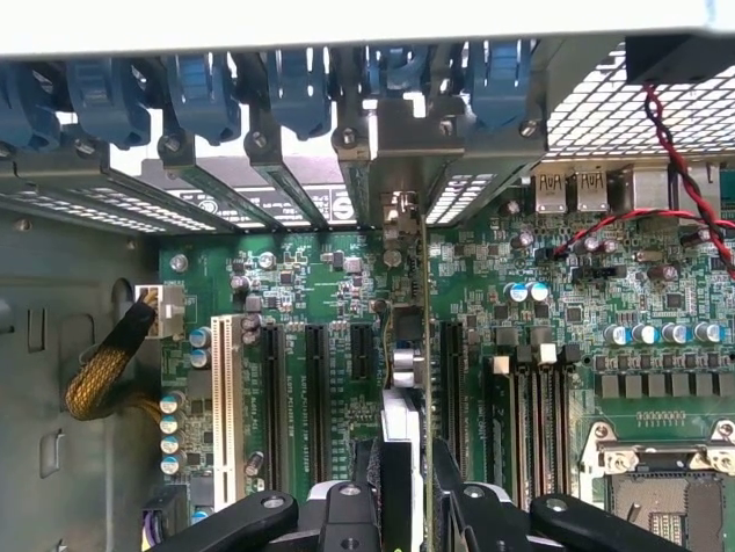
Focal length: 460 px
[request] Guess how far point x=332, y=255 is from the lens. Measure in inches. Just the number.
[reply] 8.4
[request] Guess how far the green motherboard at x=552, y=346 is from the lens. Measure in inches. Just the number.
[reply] 7.5
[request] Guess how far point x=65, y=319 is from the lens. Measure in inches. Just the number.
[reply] 6.4
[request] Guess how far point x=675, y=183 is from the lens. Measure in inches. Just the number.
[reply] 7.2
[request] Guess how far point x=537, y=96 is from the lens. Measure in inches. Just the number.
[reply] 4.0
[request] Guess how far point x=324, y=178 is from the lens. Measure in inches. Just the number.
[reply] 8.4
